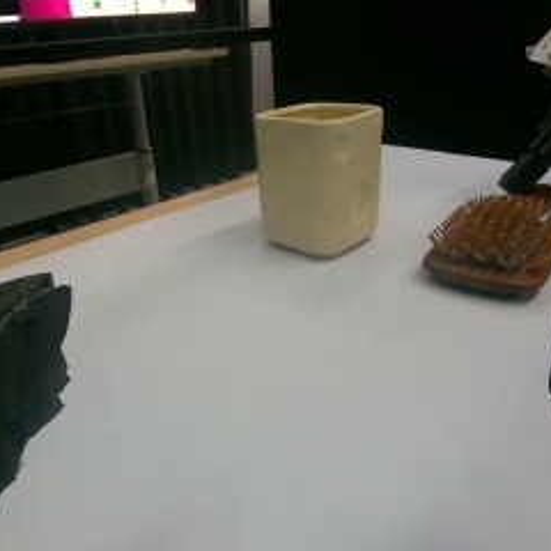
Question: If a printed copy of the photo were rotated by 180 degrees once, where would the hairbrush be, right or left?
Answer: Left

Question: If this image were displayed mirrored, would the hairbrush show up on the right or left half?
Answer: Left

